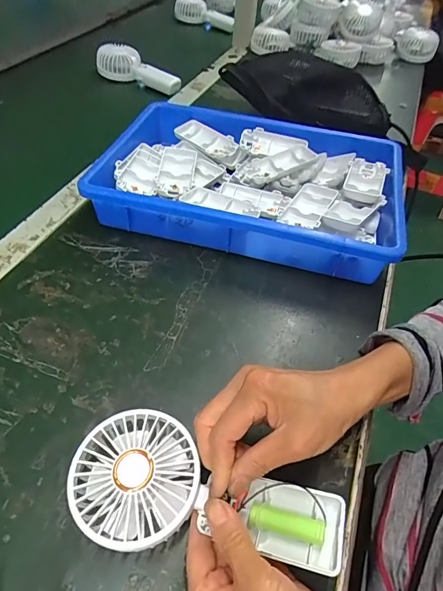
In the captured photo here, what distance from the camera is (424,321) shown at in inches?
13.29

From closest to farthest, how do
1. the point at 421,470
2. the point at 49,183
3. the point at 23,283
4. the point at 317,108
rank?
the point at 421,470 < the point at 23,283 < the point at 317,108 < the point at 49,183

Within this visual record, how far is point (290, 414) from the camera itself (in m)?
0.256

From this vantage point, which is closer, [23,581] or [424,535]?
[23,581]

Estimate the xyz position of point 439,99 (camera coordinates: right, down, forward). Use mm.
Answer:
(907, -817, 1633)

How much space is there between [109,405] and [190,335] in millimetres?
101

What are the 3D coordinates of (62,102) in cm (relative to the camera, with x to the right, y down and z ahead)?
(-38.8, -47.3, 96.1)

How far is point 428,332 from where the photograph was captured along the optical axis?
328 millimetres

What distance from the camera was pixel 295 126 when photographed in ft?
1.873

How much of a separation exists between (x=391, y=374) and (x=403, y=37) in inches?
40.05

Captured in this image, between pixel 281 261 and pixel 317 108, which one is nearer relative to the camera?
pixel 281 261

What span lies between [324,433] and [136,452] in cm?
12.7

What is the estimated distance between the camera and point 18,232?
0.477 metres

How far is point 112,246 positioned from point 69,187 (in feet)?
0.453

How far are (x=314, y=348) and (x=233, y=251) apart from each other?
15.3 centimetres

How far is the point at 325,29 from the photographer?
93.1cm

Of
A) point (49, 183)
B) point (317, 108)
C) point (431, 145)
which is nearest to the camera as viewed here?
point (317, 108)

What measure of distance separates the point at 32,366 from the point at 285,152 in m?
0.424

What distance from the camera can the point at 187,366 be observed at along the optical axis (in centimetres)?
36.9

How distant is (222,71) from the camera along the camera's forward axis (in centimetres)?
65.3

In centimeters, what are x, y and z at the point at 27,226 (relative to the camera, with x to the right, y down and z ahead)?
(-24.1, -8.6, 48.6)

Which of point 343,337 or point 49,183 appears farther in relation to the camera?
point 49,183

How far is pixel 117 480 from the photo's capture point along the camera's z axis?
10.10 inches
